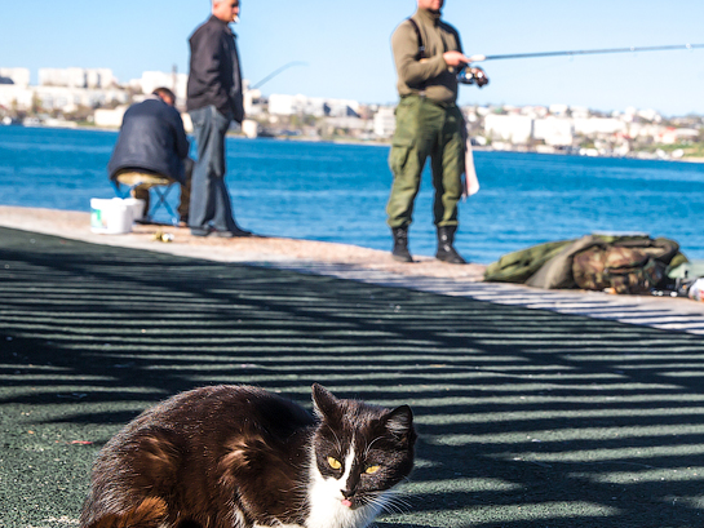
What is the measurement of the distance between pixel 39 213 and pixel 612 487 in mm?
11179

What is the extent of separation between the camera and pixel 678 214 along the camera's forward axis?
41.6 metres

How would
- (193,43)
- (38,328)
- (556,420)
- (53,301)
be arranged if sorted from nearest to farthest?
(556,420) → (38,328) → (53,301) → (193,43)

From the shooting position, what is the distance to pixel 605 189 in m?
62.6

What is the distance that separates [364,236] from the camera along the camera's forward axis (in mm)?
22661

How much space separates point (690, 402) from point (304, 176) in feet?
183

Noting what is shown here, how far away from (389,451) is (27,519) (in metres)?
1.04

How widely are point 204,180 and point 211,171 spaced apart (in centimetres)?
20

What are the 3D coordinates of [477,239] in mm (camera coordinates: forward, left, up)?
(23588, -3154, 620)

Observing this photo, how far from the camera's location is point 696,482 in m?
2.95

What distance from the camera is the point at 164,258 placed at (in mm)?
8485

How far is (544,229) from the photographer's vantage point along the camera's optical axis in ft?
93.3

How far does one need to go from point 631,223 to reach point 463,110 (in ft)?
90.7

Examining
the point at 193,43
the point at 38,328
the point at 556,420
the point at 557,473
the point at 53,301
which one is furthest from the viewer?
the point at 193,43

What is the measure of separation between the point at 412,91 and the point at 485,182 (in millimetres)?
55579

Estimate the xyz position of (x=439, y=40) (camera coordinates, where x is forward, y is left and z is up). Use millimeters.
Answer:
(8630, -806, 2043)

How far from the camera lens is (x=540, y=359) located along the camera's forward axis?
4891 mm

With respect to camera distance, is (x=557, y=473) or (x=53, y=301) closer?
(x=557, y=473)

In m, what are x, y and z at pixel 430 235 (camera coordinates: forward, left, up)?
(24.28, -2.04, 0.73)

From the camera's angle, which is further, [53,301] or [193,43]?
[193,43]

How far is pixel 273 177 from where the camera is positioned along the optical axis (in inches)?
2174

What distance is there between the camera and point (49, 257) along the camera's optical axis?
8.12 metres
